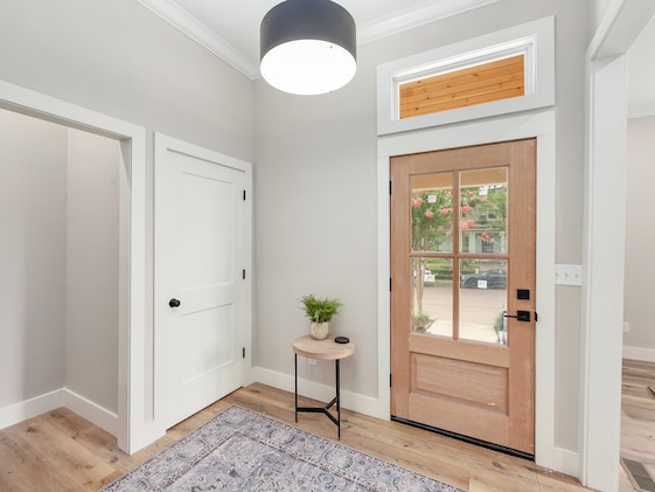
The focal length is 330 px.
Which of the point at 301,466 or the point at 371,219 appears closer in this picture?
the point at 301,466

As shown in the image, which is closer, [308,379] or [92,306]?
[92,306]

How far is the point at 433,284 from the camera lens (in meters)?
2.39

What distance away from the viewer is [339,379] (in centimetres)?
248

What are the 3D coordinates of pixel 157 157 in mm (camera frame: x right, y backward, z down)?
(-1184, -2200, -614)

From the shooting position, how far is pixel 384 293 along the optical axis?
8.25 ft

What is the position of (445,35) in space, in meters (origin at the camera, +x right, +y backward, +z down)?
(0.81, -2.31, -1.46)

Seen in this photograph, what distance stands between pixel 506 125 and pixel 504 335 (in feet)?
4.44

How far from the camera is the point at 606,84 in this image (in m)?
1.83

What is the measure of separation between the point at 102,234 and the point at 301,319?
1708mm

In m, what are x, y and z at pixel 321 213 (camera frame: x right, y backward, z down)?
(-0.06, -2.78, -0.28)

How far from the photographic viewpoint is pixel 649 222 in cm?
388

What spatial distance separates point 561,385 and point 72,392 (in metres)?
3.53

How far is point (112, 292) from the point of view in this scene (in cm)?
221

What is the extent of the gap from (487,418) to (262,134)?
9.51 ft

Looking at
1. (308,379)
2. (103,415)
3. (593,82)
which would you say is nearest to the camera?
(593,82)

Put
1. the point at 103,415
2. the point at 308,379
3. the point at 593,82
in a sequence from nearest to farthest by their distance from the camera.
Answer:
the point at 593,82 < the point at 103,415 < the point at 308,379

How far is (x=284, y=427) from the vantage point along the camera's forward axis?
7.84 feet

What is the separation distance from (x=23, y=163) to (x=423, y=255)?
3112 mm

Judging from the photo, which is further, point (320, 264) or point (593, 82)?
point (320, 264)

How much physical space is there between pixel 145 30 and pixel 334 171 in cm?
164

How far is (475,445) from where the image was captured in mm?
2237

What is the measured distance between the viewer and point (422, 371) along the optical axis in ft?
7.97
